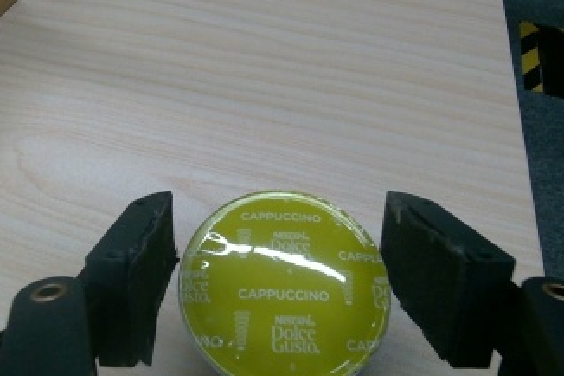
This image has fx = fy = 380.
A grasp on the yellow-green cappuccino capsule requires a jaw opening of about 4.6 cm.
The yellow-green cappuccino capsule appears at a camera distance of 8.2 cm.
